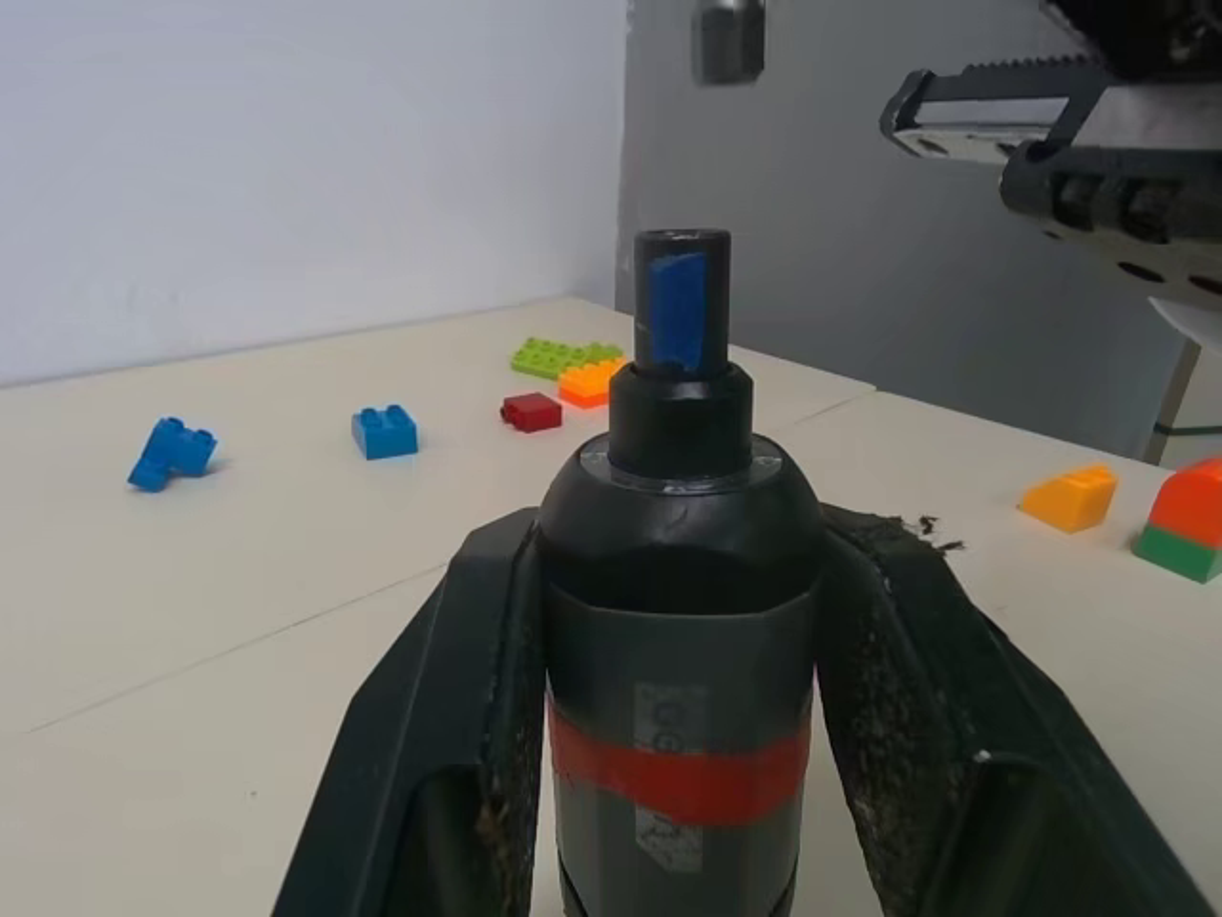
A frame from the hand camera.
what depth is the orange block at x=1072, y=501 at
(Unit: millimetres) It's roughly 404 mm from the lens.
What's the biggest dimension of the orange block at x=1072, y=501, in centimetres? My estimate is 4.6 cm.
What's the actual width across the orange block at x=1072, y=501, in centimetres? I'd say 3.1 cm.
